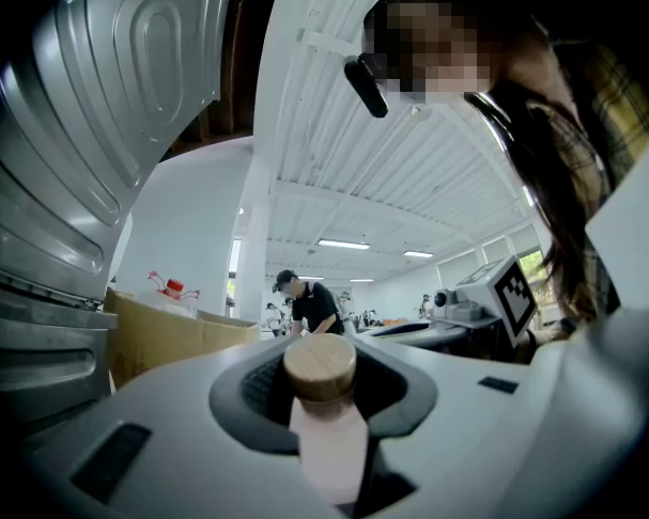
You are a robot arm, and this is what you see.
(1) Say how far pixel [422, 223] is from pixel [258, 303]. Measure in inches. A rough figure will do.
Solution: 124 inches
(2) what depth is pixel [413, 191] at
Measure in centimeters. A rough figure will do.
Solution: 226 centimeters
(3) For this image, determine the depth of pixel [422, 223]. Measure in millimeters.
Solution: 2859 millimeters
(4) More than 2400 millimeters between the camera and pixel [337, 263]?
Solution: yep
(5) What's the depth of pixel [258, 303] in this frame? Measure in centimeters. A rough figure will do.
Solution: 166 centimeters
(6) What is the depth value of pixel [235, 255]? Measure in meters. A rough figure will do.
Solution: 3.27 meters
